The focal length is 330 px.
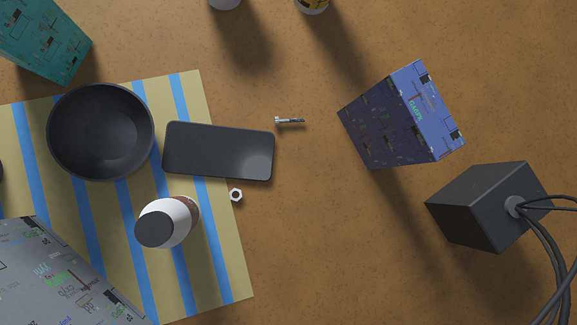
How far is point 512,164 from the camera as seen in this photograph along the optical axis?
0.426m

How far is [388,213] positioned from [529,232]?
238mm

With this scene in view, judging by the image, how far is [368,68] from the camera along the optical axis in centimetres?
49.3

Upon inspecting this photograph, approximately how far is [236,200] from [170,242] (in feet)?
0.450

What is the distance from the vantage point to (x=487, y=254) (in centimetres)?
50.3

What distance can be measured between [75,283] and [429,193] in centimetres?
47.1

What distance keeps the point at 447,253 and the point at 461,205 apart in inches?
4.73

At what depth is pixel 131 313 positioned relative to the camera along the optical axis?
39.6 cm

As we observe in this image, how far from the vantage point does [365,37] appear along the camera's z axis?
49.6 centimetres

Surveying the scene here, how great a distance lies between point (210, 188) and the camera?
44.1cm

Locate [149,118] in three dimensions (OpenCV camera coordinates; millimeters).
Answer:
(-172, -54, 407)

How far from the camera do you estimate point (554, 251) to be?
31.5cm

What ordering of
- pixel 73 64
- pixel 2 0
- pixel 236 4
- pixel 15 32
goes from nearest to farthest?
1. pixel 2 0
2. pixel 15 32
3. pixel 73 64
4. pixel 236 4

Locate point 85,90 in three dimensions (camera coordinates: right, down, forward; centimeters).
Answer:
(-24.4, -8.6, 39.7)

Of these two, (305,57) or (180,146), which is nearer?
(180,146)

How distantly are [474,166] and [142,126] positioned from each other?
476mm

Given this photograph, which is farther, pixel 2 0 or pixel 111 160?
pixel 111 160

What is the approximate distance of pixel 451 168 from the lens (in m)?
0.504

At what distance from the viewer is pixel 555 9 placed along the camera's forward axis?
0.557 meters

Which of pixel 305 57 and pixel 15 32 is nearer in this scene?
pixel 15 32

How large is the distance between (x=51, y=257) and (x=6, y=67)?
246mm

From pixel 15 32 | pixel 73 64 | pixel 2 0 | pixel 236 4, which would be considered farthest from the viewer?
pixel 236 4

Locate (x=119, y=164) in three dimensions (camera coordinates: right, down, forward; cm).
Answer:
(-21.3, 0.3, 41.5)
